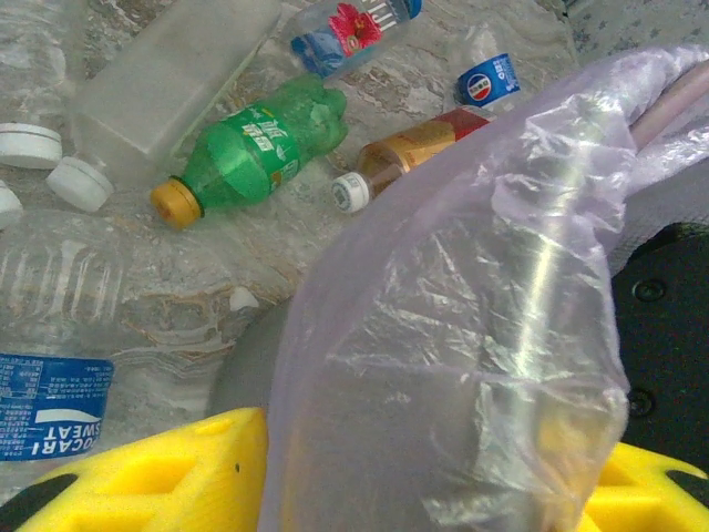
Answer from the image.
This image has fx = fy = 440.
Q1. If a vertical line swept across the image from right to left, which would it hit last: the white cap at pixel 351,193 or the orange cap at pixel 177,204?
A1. the orange cap

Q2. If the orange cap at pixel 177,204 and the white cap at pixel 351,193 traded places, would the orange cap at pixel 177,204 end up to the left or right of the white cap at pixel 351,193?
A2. right

